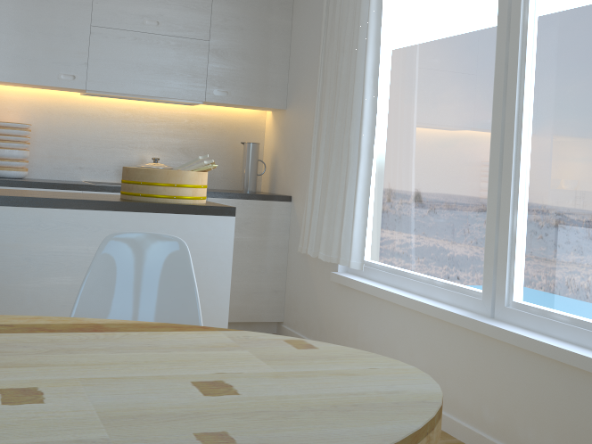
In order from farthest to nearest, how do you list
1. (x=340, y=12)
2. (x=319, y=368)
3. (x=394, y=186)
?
(x=340, y=12), (x=394, y=186), (x=319, y=368)

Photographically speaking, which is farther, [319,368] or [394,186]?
[394,186]

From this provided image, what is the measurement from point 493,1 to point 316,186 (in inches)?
64.7

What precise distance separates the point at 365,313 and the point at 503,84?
154 cm

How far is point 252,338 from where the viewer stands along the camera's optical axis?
6.07 ft

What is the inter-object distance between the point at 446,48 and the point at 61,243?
2.09 m

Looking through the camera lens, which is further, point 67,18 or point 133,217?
point 67,18

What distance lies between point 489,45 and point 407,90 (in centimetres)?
71

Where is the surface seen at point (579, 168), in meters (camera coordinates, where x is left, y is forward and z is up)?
(-1.09, 3.08, 0.21)

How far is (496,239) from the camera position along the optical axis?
3487 millimetres

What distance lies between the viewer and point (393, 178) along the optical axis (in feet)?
14.2

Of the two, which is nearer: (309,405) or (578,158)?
(309,405)

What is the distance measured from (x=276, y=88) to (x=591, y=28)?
2.78m

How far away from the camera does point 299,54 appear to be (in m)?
5.36

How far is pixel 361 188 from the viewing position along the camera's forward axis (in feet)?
14.2

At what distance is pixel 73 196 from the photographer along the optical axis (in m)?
3.25

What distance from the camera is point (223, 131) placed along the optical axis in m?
5.76

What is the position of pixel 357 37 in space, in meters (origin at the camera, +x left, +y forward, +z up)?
(-0.35, 4.38, 1.04)

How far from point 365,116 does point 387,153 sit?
0.83ft

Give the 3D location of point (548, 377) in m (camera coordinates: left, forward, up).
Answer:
(-0.95, 3.09, -0.58)

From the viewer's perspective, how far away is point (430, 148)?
158 inches

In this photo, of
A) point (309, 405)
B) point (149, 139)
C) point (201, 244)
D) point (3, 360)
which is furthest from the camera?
point (149, 139)

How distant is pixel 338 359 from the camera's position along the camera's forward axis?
1.70 metres
